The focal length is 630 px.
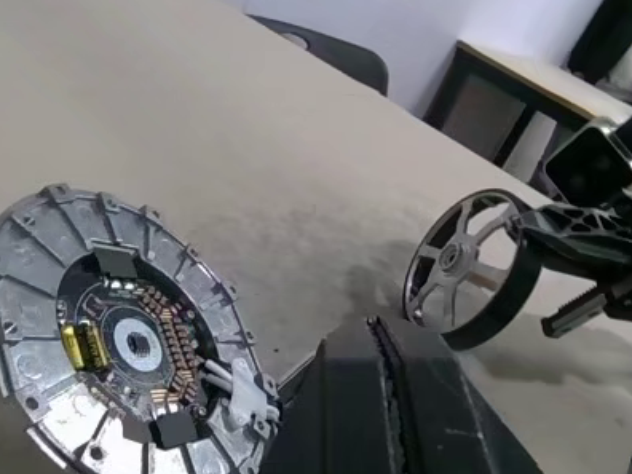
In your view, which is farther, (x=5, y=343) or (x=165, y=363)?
(x=165, y=363)

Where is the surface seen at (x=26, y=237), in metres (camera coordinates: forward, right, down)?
(0.141, -0.065, 0.000)

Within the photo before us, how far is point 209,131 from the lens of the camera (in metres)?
0.44

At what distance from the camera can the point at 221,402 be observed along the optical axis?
0.16 metres

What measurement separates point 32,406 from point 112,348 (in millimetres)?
31

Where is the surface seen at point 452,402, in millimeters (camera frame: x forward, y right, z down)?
(71, 16, 19)

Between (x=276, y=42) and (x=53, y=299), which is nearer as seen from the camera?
(x=53, y=299)

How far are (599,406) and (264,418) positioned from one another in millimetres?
248

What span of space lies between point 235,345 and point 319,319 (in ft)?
0.41

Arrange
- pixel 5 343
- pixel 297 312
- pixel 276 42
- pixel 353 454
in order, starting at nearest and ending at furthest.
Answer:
pixel 353 454, pixel 5 343, pixel 297 312, pixel 276 42

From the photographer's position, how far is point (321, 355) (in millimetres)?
82

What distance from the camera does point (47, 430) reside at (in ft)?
0.38

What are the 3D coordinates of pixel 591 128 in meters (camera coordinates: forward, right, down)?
(0.331, 0.144, -0.057)

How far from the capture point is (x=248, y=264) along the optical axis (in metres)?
0.32

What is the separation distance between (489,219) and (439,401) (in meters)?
0.26

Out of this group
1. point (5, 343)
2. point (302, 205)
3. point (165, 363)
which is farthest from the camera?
point (302, 205)

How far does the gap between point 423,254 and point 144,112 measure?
0.694 feet

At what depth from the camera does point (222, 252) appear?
315mm

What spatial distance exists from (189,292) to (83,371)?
46 mm

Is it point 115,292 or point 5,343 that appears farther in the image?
point 115,292

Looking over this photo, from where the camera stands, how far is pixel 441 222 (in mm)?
337

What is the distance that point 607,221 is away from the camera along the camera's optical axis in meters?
0.31

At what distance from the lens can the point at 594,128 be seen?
0.33 metres
